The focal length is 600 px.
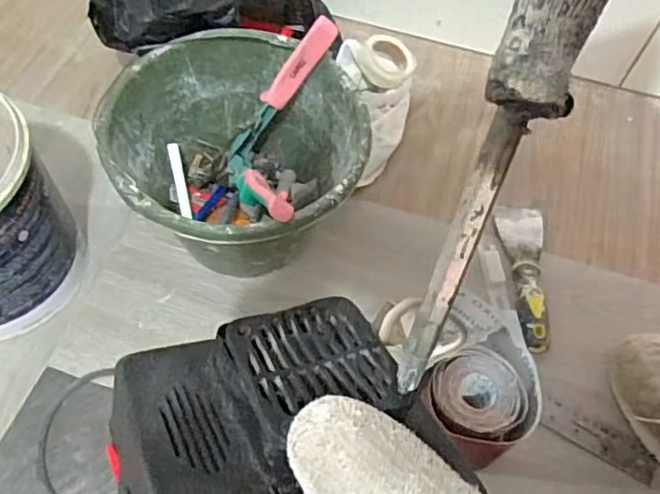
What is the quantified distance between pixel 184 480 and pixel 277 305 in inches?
20.93

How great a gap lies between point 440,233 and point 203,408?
0.589 m

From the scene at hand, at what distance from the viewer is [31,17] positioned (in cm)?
90.1

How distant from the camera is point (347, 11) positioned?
908 mm

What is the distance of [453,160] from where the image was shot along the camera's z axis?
77.1 centimetres

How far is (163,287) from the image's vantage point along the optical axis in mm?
668

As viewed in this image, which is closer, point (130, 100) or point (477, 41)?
point (130, 100)

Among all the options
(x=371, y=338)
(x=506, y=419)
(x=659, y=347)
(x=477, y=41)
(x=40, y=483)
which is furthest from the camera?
(x=477, y=41)

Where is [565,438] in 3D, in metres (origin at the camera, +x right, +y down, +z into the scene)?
(0.239, 0.194, 0.604)

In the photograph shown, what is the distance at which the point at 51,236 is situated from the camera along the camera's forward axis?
589mm

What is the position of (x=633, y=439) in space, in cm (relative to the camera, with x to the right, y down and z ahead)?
(30.9, 19.6, 60.6)

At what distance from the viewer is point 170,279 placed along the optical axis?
67.4cm

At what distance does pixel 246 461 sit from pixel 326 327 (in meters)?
0.041

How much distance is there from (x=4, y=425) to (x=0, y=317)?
0.105 m

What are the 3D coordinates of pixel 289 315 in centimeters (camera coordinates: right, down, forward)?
(-1.1, 1.8, 16.1)

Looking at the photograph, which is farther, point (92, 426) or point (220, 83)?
point (220, 83)

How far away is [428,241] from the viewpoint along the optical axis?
2.315 ft

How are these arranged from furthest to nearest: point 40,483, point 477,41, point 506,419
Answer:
point 477,41
point 40,483
point 506,419

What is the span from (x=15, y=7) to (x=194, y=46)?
18.44 inches

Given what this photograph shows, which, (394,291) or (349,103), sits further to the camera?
(394,291)

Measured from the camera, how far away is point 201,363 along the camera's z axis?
0.156 meters

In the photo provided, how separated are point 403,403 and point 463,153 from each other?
0.667m

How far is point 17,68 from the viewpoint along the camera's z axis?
2.755 feet
